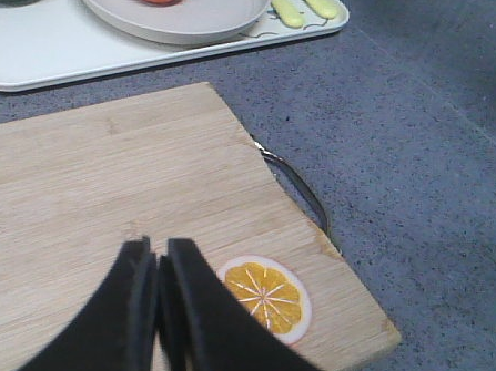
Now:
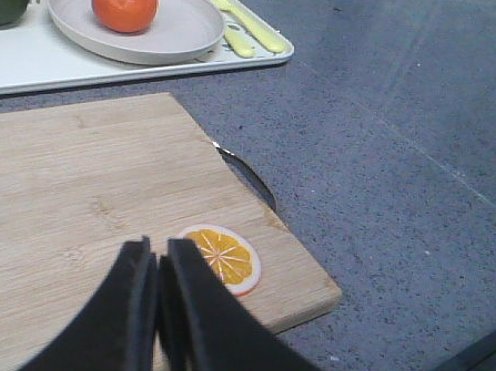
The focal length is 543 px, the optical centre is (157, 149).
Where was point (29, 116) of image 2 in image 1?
[55, 121]
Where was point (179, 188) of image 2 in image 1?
[220, 208]
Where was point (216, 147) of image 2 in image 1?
[261, 151]
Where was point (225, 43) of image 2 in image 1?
[271, 9]
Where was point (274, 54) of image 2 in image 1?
[326, 21]
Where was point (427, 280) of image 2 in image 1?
out of view
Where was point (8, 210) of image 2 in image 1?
[35, 244]
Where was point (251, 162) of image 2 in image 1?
[299, 164]
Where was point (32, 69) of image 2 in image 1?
[58, 55]
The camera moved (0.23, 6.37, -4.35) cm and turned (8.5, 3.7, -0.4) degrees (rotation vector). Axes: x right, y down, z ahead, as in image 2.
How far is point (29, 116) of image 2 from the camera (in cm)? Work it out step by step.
In image 1: (55, 121)
Lens distortion: small
Corrected for the turn = (55, 121) rotated by (-8.5, -3.7, 0.4) degrees = (18, 201)
Shift in y = 201 - 116 = 85 px
Pixels from centre = 201 - 149 = 52 px
Depth = (focal length * move down - pixels from centre * move ahead) / shift = (543 * 6.37 - 52 * (-4.35)) / 85 = (3458.91 - (-226.2)) / 85 = 3685.11 / 85 = 43.4 cm
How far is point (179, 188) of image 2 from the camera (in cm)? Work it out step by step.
In image 1: (220, 208)
Lens distortion: small
Corrected for the turn = (220, 208) rotated by (-8.5, -3.7, 0.4) degrees = (185, 291)
Shift in y = 291 - 188 = 103 px
Pixels from centre = 291 - 149 = 142 px
Depth = (focal length * move down - pixels from centre * move ahead) / shift = (543 * 6.37 - 142 * (-4.35)) / 103 = (3458.91 - (-617.7)) / 103 = 4076.61 / 103 = 39.6 cm
